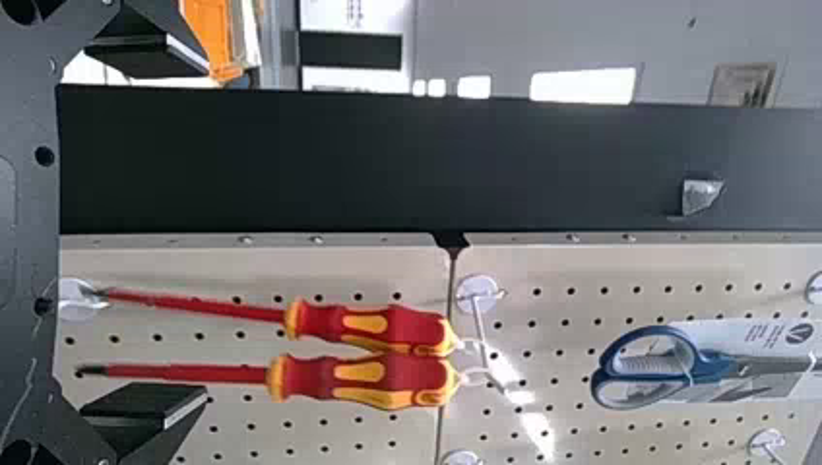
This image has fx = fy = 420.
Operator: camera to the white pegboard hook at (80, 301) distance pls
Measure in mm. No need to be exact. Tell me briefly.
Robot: That's 281 mm.
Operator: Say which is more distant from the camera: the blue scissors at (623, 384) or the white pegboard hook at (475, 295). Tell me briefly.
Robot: The white pegboard hook, it's more distant.
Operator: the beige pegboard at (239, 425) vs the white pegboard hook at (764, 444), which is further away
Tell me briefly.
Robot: I'd go with the white pegboard hook.
